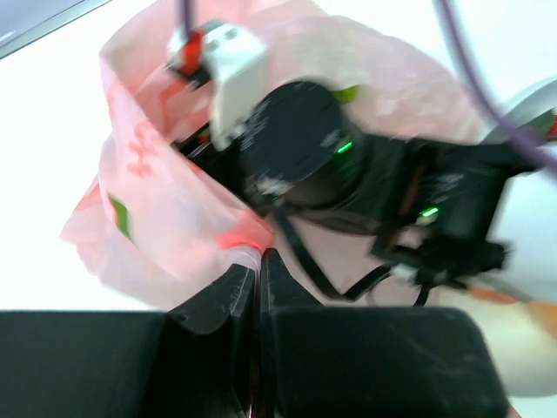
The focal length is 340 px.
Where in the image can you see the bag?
(157, 165)

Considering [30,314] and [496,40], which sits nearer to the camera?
[30,314]

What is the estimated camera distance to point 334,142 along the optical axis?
0.152 metres

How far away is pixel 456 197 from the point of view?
17.4cm

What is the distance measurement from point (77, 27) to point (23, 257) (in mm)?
304

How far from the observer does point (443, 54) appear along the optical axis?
1.355 feet

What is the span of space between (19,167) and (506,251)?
1.651 ft

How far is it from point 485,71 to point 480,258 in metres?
0.351

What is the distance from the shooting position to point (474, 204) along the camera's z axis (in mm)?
168

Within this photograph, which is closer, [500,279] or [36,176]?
[500,279]

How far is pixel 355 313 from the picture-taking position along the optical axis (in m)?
0.035

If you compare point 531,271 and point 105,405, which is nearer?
point 105,405

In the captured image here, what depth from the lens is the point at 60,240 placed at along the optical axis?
0.395 m

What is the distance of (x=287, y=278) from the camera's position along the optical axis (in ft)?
0.339

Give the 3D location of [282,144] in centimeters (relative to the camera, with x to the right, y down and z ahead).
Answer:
(0.3, -3.3, 16.3)

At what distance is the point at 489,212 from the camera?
0.540ft

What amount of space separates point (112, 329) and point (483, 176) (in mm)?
196

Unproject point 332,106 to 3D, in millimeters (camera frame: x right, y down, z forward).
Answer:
(26, -49, 157)
